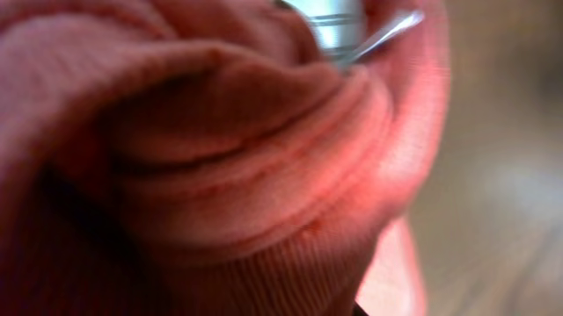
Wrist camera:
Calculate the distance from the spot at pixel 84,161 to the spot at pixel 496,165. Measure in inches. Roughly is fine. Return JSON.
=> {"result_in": 12}
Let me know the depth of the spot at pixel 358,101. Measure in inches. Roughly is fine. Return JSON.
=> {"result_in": 4}
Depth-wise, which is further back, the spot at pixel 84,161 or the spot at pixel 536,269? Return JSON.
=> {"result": "spot at pixel 536,269"}
